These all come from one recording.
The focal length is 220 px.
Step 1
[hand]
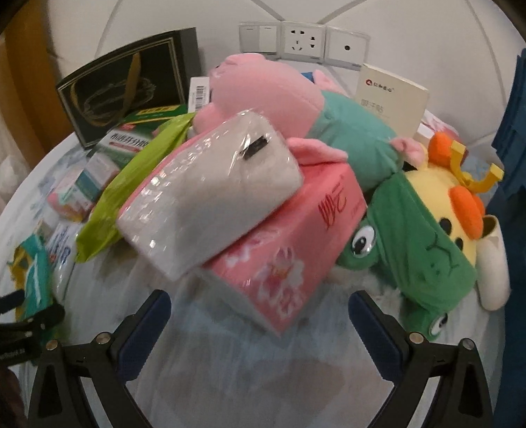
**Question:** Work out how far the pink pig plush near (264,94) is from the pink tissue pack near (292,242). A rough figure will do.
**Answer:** 0.10 m

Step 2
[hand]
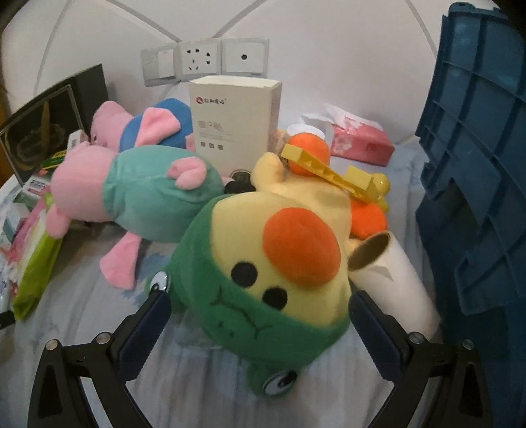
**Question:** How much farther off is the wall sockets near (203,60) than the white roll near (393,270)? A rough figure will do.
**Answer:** 0.20 m

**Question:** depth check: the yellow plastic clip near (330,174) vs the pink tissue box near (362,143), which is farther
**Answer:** the pink tissue box

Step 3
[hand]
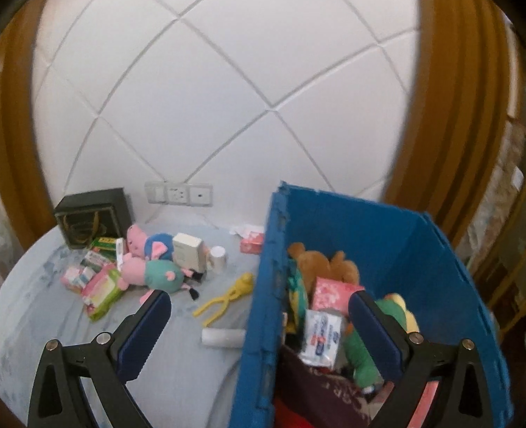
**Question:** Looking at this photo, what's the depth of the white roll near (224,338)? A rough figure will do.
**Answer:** 0.42 m

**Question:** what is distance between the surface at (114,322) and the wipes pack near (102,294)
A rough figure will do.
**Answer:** 0.08 m

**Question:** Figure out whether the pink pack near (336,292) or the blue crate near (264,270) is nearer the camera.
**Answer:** the blue crate

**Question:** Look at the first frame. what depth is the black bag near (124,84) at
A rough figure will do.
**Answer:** 0.26 m

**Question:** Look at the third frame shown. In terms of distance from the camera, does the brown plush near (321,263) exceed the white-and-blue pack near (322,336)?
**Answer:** yes

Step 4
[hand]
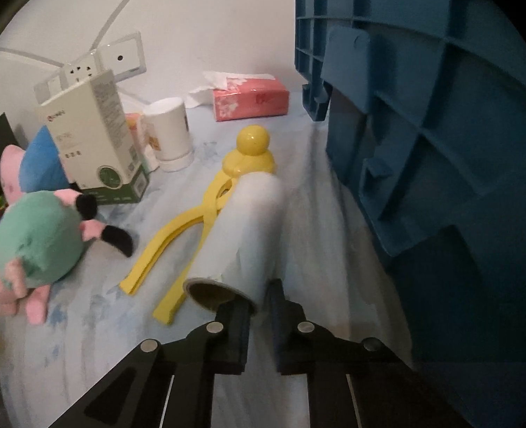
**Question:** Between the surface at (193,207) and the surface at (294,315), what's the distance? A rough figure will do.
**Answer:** 0.13 m

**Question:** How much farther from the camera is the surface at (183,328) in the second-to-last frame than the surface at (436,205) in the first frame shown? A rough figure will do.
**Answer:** 0.34 m

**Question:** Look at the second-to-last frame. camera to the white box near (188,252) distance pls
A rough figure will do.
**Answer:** 0.52 m

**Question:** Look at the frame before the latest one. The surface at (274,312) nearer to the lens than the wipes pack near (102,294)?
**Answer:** yes

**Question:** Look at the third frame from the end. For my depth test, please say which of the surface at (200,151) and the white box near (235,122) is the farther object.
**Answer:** the surface at (200,151)

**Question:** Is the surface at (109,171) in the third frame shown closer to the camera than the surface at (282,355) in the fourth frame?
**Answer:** no

